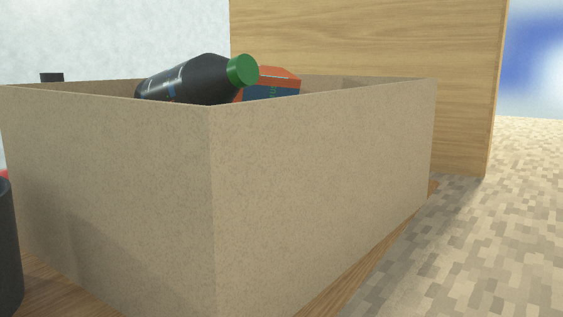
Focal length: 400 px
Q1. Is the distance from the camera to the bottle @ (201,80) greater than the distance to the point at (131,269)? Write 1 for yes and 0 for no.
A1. 1

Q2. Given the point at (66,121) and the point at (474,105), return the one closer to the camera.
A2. point at (66,121)

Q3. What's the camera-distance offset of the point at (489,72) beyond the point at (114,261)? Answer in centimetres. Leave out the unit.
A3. 33.5

